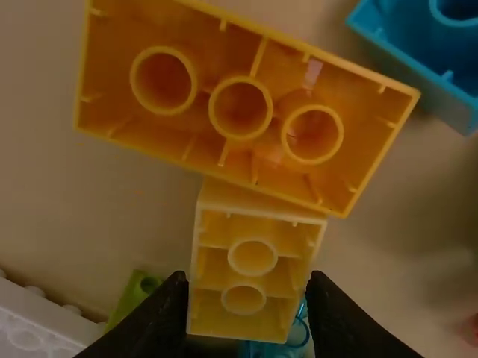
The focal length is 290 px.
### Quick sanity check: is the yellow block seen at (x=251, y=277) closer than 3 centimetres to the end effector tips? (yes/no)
Yes.

